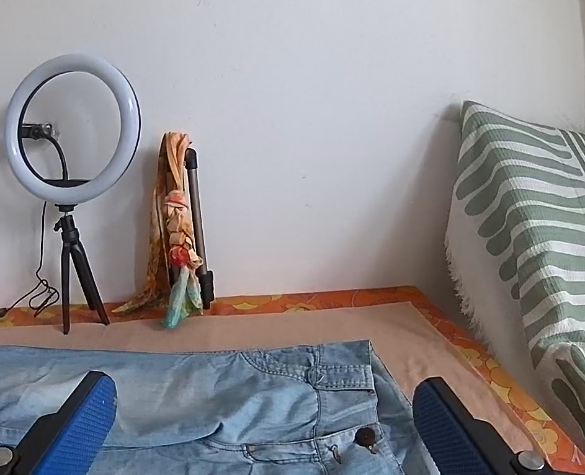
**What's the depth of the worktop @ (x=458, y=371) in this frame?
A) 20.3 in
B) 10.6 in
C) 38.9 in**
A

**If I drew a straight line from the worktop @ (x=458, y=371) to point (x=558, y=380), how long would it be?
A) 3.4 in
B) 6.8 in
C) 13.8 in
D) 1.7 in**
B

**farther from camera: point (x=50, y=311) or point (x=398, y=300)?
A) point (x=50, y=311)
B) point (x=398, y=300)**
B

**Of point (x=54, y=273) and point (x=558, y=380), which sits deeper in the scene?
A) point (x=54, y=273)
B) point (x=558, y=380)**
A

**Which is at less depth: point (x=283, y=384) or point (x=101, y=322)?
A) point (x=283, y=384)
B) point (x=101, y=322)**
A

**What's the distance between point (x=54, y=273) and point (x=398, y=300)?
A) 6.1 in
B) 58.4 in
C) 27.5 in
D) 12.9 in**
C

